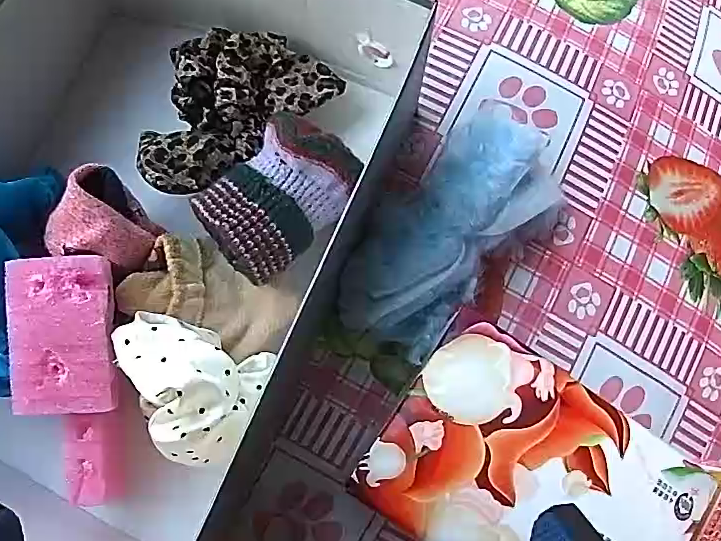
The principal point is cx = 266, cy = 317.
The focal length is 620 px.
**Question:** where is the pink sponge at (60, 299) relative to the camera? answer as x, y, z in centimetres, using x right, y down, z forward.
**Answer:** (-9.3, -1.4, 25.5)

